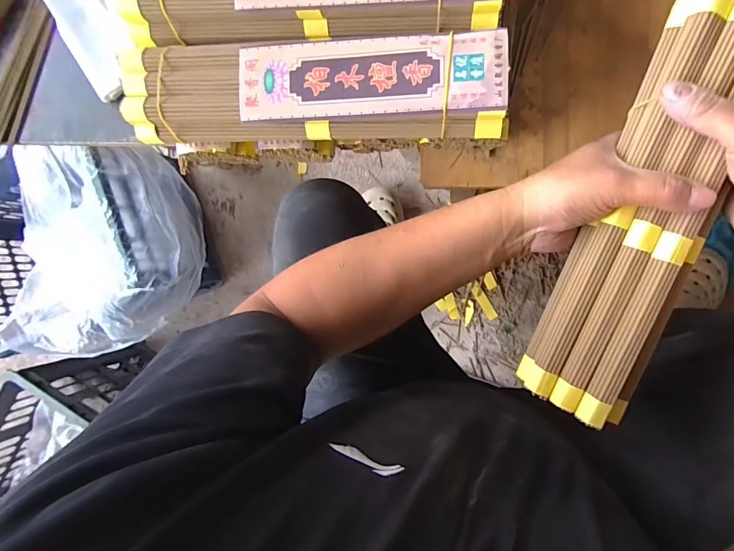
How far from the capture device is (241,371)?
0.26 m

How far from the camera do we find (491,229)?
12.16 inches

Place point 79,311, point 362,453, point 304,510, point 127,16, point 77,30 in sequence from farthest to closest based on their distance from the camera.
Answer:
point 79,311, point 77,30, point 127,16, point 362,453, point 304,510

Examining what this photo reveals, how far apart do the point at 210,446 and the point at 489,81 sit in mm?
293

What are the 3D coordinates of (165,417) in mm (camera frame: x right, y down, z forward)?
(-104, 73, 218)

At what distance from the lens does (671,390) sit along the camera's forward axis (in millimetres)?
382

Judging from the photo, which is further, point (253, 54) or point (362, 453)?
point (253, 54)

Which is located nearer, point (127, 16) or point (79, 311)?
point (127, 16)

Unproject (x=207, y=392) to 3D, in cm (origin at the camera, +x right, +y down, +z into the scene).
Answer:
(-9.2, 6.7, 24.2)

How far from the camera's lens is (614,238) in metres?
0.29

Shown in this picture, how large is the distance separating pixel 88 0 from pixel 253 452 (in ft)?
1.74

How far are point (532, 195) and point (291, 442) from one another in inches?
9.37

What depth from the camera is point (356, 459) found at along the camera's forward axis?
0.24 m

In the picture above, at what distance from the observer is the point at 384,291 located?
1.092 feet

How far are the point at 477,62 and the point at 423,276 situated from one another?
16.8cm

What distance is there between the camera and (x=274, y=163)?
2.967ft

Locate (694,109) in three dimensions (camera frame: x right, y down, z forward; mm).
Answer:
(217, -110, 250)

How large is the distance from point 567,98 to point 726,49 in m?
0.14

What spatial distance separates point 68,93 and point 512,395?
61.3cm

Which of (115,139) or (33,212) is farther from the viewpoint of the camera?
(33,212)

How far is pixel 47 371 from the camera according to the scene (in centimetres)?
78.3

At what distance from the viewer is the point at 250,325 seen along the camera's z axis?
315 millimetres

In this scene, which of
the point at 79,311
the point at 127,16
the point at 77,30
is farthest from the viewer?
the point at 79,311
